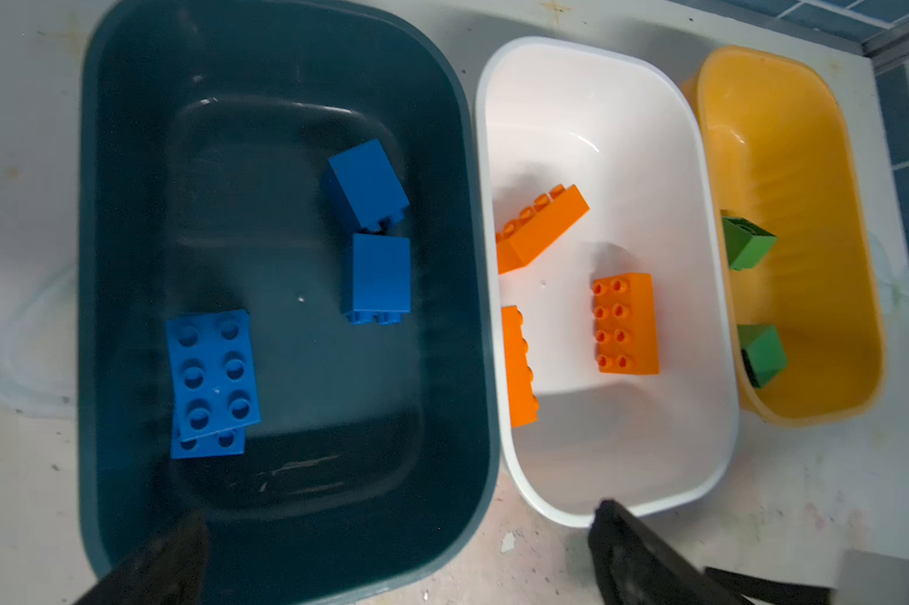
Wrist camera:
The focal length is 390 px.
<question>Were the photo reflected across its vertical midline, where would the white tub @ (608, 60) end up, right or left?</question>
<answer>left</answer>
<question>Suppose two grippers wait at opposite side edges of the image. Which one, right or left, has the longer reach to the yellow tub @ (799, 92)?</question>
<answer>left</answer>
